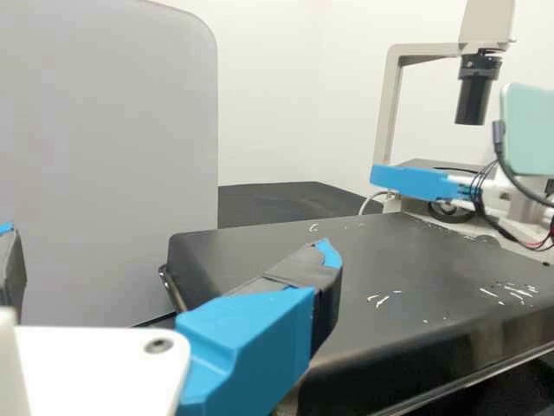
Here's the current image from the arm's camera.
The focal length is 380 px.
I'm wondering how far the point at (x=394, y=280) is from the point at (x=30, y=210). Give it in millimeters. It comes to 368 millimeters.
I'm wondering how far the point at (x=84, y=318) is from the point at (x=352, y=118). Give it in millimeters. It comes to 1103 millimeters.
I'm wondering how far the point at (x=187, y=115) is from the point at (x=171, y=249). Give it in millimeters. It comes to 163 millimeters.
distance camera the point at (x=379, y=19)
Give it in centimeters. 121.8 centimeters from the camera.
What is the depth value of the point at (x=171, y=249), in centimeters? Somewhere near 45.9 centimeters.
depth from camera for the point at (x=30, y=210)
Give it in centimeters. I'd estimate 39.9 centimeters.
